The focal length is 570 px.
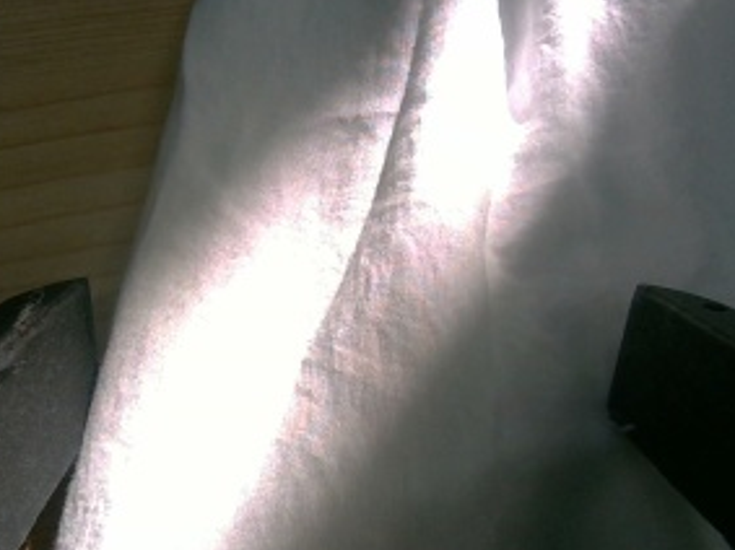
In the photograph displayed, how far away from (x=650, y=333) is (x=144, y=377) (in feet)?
0.260

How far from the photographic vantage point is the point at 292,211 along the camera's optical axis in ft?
0.381

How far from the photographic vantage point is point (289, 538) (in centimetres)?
9.4

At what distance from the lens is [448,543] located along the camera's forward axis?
9.3cm

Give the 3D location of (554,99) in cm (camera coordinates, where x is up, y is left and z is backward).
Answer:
(3.9, -4.1, -13.1)

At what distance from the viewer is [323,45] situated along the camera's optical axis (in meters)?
0.132

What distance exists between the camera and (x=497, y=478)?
8.9 centimetres

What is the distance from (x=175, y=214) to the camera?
110mm

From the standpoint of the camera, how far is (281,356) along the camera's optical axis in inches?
4.22

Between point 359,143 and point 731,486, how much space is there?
0.288 feet

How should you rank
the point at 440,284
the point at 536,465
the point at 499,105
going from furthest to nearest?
1. the point at 499,105
2. the point at 440,284
3. the point at 536,465

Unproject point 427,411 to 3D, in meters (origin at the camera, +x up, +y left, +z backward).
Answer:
(-0.025, -0.011, -0.104)

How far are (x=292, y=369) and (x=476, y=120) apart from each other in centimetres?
6.8

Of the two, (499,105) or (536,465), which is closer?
(536,465)

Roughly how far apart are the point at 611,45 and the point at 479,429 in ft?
0.322

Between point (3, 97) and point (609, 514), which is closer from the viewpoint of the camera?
point (609, 514)

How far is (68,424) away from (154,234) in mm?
42

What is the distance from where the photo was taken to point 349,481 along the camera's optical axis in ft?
0.320

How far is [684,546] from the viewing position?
0.297 feet

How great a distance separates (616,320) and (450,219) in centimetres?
3.6

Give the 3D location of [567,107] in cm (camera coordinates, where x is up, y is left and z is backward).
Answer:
(3.7, -4.3, -13.0)

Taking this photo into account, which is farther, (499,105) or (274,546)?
(499,105)

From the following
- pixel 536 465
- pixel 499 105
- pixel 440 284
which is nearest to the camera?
pixel 536 465
